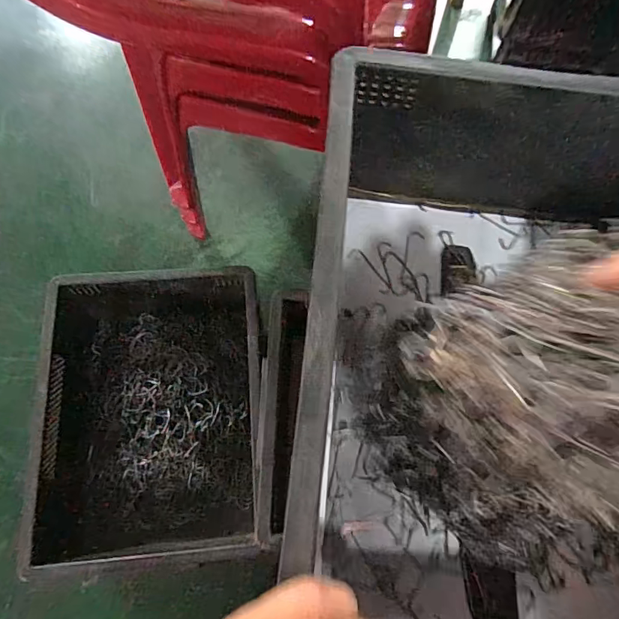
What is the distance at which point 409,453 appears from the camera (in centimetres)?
29.6

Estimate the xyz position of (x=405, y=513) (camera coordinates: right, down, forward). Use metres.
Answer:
(0.062, 0.130, 0.281)

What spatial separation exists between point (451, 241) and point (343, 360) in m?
0.132

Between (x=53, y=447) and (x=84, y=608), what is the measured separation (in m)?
0.332

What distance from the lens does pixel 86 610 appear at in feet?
2.212

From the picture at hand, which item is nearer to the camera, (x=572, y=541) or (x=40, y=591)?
(x=572, y=541)

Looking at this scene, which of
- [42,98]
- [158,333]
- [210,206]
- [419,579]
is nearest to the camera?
[419,579]

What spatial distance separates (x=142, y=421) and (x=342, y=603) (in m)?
0.463

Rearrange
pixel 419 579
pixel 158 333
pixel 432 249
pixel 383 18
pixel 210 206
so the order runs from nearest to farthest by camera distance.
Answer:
1. pixel 419 579
2. pixel 432 249
3. pixel 383 18
4. pixel 158 333
5. pixel 210 206

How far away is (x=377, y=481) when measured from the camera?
0.288 m

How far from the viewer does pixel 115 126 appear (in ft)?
3.321

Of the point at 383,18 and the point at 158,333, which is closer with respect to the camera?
the point at 383,18

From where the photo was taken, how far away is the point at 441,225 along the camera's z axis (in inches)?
14.19

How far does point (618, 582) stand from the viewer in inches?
10.48

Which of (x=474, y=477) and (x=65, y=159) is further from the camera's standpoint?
(x=65, y=159)

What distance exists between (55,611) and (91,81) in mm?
1037

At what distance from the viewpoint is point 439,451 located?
0.972ft

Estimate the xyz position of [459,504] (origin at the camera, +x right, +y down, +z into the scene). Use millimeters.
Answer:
(98, 126, 284)

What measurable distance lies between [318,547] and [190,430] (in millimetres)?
335

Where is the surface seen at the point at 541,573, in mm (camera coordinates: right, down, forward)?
(145, 165, 268)

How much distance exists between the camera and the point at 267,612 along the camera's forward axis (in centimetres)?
15.5

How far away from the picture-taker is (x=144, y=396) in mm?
574

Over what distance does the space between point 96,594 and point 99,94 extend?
3.212 feet
